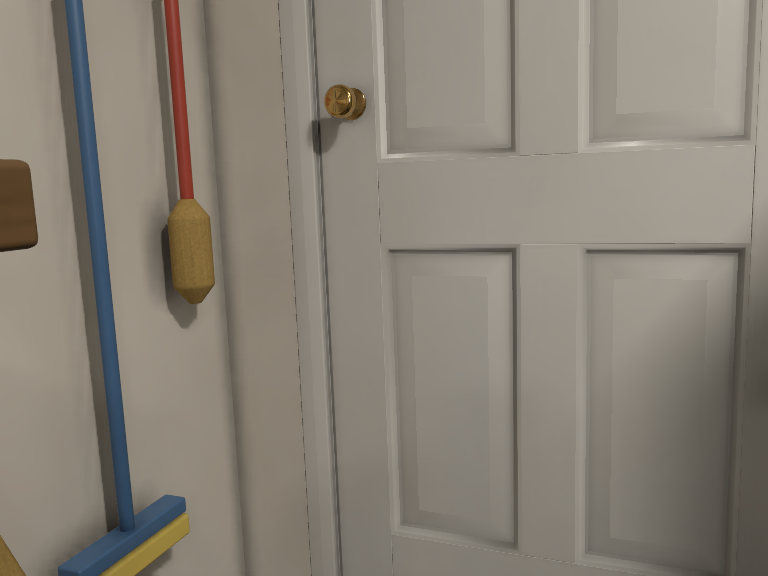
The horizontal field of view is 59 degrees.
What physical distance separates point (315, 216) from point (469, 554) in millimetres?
661

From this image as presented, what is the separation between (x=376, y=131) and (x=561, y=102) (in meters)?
0.306

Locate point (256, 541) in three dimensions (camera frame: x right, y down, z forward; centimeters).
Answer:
(-25.5, 50.6, 134.9)

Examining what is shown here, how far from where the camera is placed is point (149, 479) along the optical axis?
1096mm

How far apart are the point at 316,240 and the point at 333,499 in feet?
1.621

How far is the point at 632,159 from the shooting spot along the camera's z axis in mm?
1008

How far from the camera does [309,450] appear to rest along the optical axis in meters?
1.271

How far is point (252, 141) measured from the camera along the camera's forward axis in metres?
1.211

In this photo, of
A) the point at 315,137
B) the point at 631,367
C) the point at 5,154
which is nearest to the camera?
the point at 5,154

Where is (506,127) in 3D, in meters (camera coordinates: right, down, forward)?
(0.195, -0.256, 1.077)

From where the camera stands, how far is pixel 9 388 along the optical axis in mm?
849

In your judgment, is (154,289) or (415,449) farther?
(415,449)

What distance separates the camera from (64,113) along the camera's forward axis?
92.0cm

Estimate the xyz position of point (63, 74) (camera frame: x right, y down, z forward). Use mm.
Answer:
(-435, -290, 917)

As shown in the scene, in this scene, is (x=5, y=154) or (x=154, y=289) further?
(x=154, y=289)

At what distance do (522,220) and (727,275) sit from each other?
0.310 m

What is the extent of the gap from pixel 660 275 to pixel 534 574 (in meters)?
0.557

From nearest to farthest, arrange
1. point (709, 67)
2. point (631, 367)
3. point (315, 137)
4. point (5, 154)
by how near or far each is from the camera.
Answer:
point (5, 154) → point (709, 67) → point (631, 367) → point (315, 137)

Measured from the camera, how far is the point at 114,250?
1.013m

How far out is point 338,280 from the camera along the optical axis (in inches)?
47.71

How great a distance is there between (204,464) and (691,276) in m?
0.887

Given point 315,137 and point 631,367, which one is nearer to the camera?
point 631,367

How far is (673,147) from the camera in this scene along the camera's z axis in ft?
3.238
